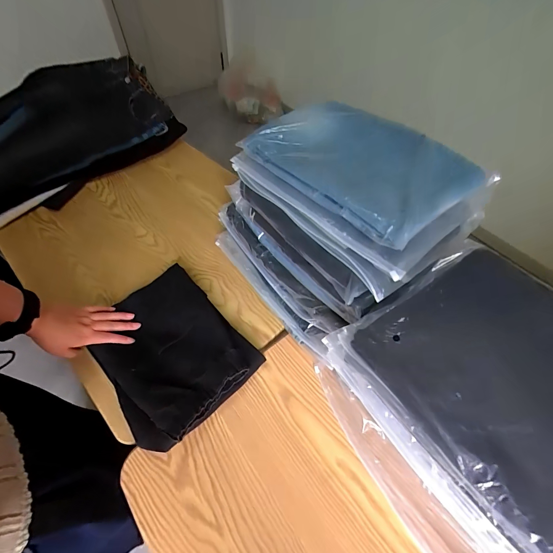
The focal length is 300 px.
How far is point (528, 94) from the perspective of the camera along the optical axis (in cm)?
48.9

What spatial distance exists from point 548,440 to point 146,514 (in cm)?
49.9

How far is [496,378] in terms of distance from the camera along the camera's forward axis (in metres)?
0.316

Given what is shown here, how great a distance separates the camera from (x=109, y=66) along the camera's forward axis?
3.215ft

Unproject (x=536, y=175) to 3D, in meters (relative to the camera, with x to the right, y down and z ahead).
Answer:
(0.625, -0.243, 0.720)

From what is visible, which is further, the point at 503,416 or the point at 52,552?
the point at 52,552

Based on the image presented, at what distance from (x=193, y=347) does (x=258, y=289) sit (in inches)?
6.71

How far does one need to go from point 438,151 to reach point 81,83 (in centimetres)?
109.2

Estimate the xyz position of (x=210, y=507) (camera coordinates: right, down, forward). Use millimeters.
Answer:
(-95, 330, 428)

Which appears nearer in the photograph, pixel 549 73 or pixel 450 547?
pixel 450 547

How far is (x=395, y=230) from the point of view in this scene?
0.341 m

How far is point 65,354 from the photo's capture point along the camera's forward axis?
499mm

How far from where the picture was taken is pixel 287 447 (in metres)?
0.475

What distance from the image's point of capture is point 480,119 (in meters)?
0.505

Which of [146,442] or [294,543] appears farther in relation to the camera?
[146,442]

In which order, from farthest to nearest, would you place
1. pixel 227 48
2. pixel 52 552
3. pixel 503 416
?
pixel 227 48 → pixel 52 552 → pixel 503 416

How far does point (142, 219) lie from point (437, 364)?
0.749 metres

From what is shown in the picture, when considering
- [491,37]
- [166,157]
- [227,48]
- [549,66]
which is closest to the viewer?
[491,37]

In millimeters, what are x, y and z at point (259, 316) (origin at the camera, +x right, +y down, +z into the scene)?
(-35, 83, 619)

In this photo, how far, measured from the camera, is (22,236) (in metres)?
0.735

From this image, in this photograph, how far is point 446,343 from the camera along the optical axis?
0.340 meters

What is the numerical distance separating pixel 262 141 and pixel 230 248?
0.817ft

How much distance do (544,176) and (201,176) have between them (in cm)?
87.8
